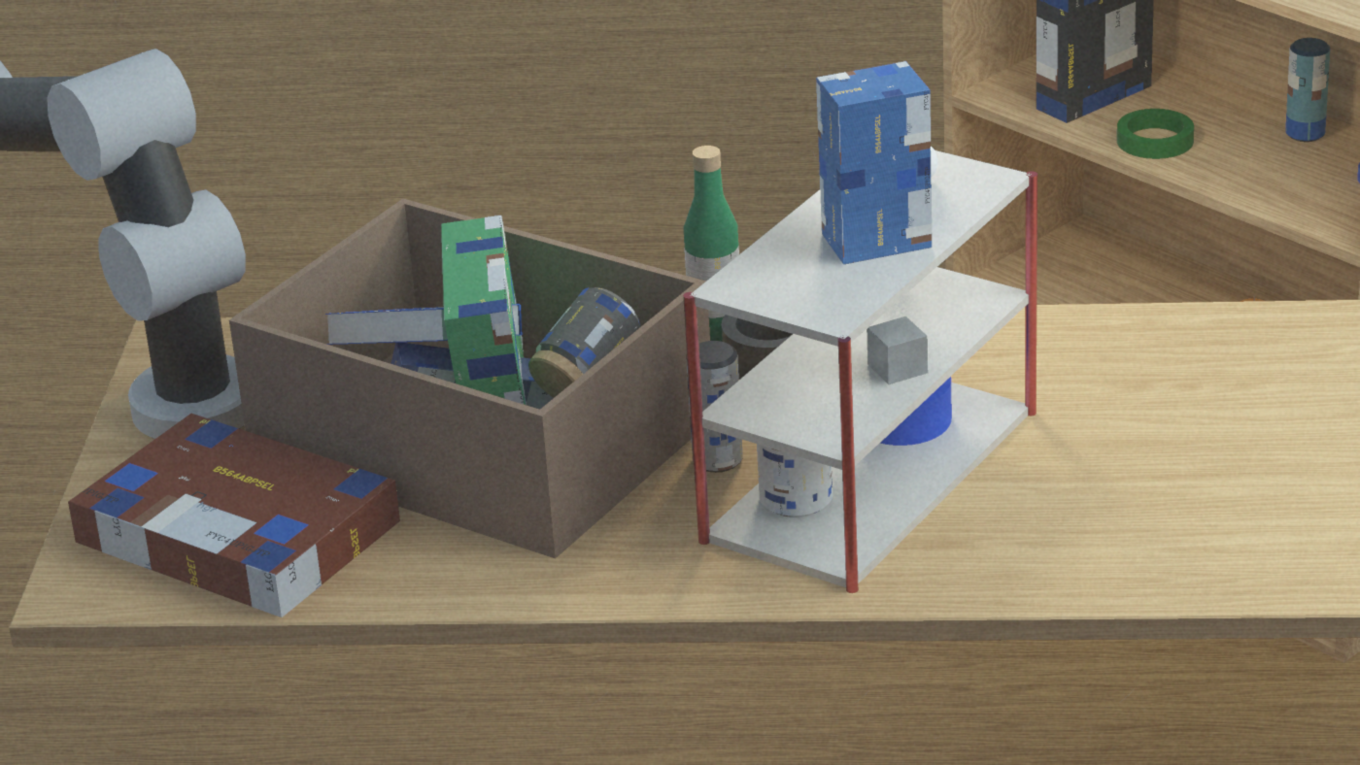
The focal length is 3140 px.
The depth of the box at pixel (235, 514) is 318 centimeters.
Along the camera's viewing axis, the cube at pixel (897, 349) is 312 centimeters out.
Along the camera's viewing axis, the point at (819, 529) is 317 centimeters out.
When the point at (1040, 749) and the point at (150, 155) are compared by distance to the camera, the closer is the point at (150, 155).
Of the point at (287, 426) and the point at (1130, 673), the camera is closer to the point at (287, 426).
The point at (430, 236) is at a depth of 348 centimeters.
